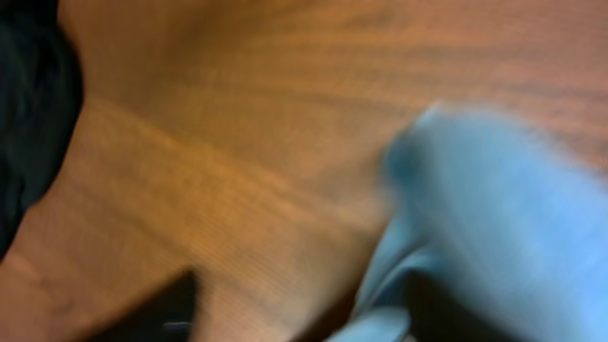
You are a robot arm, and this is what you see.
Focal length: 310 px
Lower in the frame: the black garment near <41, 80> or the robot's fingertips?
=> the robot's fingertips
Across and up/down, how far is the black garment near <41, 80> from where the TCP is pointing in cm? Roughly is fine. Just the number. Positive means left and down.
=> [+22, -3]
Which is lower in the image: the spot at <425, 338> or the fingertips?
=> the spot at <425, 338>
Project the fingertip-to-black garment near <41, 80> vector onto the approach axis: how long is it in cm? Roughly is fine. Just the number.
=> 19
